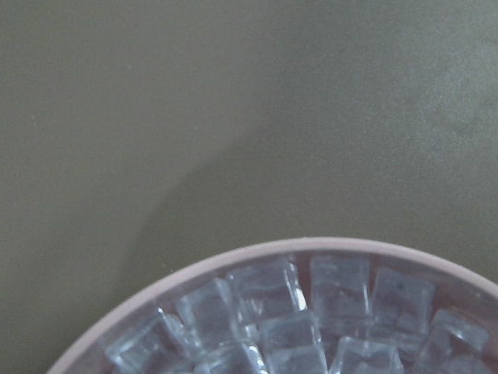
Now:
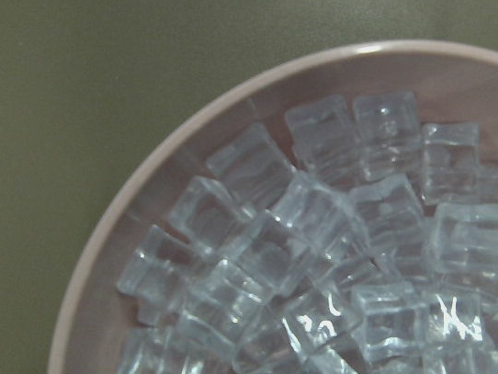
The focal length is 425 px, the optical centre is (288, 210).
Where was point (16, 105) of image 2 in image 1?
[102, 118]
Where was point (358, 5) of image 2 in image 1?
[434, 156]
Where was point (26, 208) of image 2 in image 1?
[69, 207]
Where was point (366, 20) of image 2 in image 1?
[435, 171]
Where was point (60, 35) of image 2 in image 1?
[166, 75]
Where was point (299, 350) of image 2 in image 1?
out of view
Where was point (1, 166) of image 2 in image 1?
[66, 163]
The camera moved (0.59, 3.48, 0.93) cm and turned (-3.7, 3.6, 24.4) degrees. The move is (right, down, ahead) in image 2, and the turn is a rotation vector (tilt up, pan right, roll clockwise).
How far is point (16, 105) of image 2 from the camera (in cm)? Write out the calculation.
Match in image 1: (102, 118)
Lens distortion: small
With the camera's turn undone = (102, 118) rotated by (3.7, -3.6, -24.4) degrees = (39, 181)
Parallax in y = 181 − 105 = 76 px
Pixels from centre = 181 − 210 = -29 px
Depth = (focal length × move down − pixels from centre × move ahead) / parallax = (425 × 3.48 − (-29) × 0.93) / 76 = (1479 − (-26.97)) / 76 = 1505.97 / 76 = 19.8 cm
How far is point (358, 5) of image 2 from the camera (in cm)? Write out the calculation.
Match in image 1: (434, 156)
Lens distortion: small
With the camera's turn undone = (434, 156) rotated by (3.7, -3.6, -24.4) degrees = (367, 80)
Parallax in y = 80 − 5 = 75 px
Pixels from centre = 80 − 210 = -130 px
Depth = (focal length × move down − pixels from centre × move ahead) / parallax = (425 × 3.48 − (-130) × 0.93) / 75 = (1479 − (-120.9)) / 75 = 1599.9 / 75 = 21.3 cm
